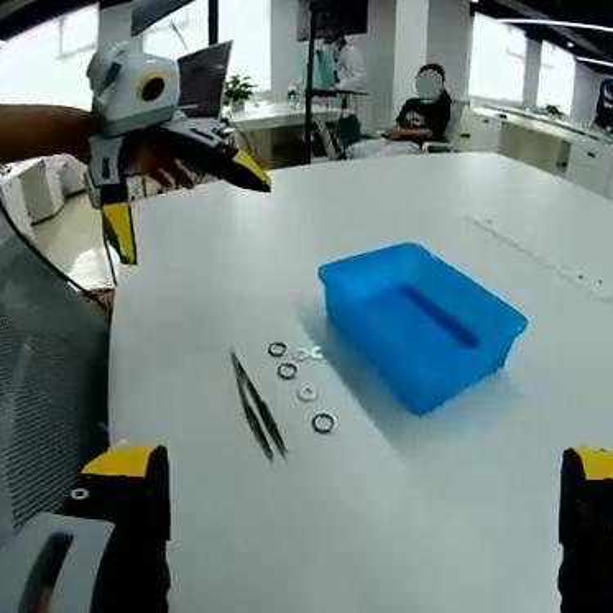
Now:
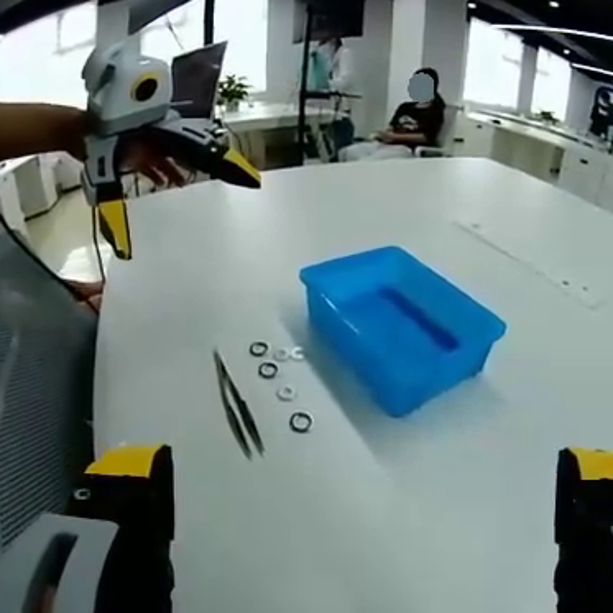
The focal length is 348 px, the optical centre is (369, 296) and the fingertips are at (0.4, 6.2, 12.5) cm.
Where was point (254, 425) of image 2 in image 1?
[276, 427]
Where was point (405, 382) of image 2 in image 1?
[427, 379]
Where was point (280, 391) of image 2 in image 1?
[300, 392]
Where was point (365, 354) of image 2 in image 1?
[386, 352]
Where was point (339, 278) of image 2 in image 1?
[357, 276]
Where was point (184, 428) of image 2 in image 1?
[202, 432]
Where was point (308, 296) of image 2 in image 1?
[326, 295]
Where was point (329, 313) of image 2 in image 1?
[348, 311]
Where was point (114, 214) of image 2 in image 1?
[118, 217]
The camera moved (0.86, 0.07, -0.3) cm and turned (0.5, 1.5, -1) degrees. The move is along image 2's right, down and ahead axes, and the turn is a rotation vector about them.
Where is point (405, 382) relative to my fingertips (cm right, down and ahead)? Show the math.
In image 1: (427, 379)
Lens distortion: too large to triangulate
Estimated depth ≈ 23.2 cm
Right of the camera ≈ 2.4 cm
Down from the camera ≈ 5.9 cm
From the fingertips = (right, down, depth) - fingertips = (2.4, 5.9, 23.2) - (0.4, 6.2, 12.5) = (2.0, -0.3, 10.7) cm
Between the fingers? no
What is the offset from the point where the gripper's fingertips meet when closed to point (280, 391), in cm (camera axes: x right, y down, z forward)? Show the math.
In image 1: (300, 392)
Lens distortion: small
Without the rotation = (300, 392) rotated by (-0.5, -1.5, 1) degrees = (289, 395)
Shift in x = 289 - 280 = 9 px, too small to triangulate
Estimated depth ≈ 27.4 cm
Right of the camera ≈ -7.4 cm
Down from the camera ≈ 7.9 cm
From the fingertips = (right, down, depth) - fingertips = (-7.4, 7.9, 27.4) - (0.4, 6.2, 12.5) = (-7.8, 1.7, 14.9) cm
Between the fingers? no
